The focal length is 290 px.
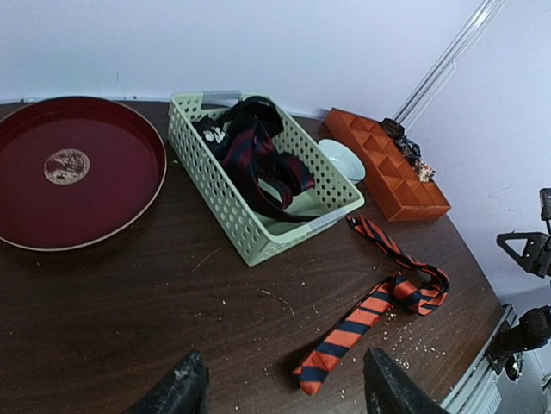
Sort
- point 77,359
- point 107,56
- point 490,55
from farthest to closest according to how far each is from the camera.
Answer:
1. point 490,55
2. point 107,56
3. point 77,359

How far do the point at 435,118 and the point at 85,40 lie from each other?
0.983 m

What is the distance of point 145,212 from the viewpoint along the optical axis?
0.357 metres

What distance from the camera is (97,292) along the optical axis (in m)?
0.266

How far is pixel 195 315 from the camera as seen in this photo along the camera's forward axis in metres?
0.307

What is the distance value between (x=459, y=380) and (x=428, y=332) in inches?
4.79

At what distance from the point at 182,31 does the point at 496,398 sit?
0.969 m

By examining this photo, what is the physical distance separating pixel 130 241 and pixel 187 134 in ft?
0.561

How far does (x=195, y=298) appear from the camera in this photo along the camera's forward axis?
1.050ft

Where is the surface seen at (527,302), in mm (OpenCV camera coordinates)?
(731, 260, 630)

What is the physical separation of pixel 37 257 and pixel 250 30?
21.05 inches

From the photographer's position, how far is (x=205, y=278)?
34.2 cm

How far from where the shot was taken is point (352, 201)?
1.519 feet

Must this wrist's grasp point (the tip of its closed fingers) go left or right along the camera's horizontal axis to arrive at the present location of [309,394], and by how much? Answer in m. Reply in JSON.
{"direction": "right", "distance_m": 0.029}

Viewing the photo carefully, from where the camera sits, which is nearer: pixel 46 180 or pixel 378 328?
pixel 46 180

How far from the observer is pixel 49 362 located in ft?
0.643

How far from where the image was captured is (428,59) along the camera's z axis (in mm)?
755

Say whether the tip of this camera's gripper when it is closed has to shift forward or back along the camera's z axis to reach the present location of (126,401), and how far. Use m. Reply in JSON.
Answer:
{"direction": "forward", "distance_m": 0.121}

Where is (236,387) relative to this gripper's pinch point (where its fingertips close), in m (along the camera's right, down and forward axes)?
(-0.052, 0.135, 0.181)

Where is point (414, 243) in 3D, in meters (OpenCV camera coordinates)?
(0.292, 0.063, 0.600)

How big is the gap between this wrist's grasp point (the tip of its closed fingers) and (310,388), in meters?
0.248

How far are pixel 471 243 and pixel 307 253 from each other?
65.4cm

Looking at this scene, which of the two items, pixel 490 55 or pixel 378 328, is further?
pixel 490 55

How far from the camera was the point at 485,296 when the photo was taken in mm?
623

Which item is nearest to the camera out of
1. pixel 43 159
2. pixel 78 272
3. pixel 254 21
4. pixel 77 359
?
pixel 77 359

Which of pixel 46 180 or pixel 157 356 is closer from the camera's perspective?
pixel 157 356

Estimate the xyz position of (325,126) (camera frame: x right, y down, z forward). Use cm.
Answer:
(11.1, -23.9, 74.9)
